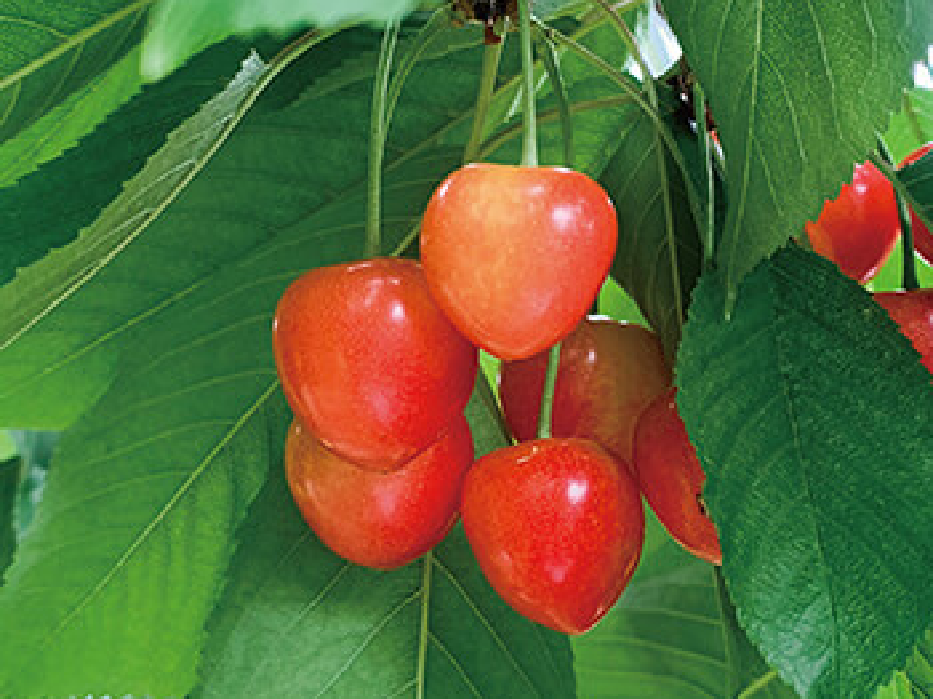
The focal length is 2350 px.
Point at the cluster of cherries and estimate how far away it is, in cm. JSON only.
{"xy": [425, 372], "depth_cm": 25.7}
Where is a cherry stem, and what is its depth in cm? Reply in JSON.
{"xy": [379, 142], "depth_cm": 28.1}
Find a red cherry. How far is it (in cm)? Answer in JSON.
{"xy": [371, 361], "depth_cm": 25.5}
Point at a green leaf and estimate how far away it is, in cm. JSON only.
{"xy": [811, 17], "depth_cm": 25.2}
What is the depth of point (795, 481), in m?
0.264
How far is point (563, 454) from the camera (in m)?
0.269
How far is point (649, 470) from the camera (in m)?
0.278
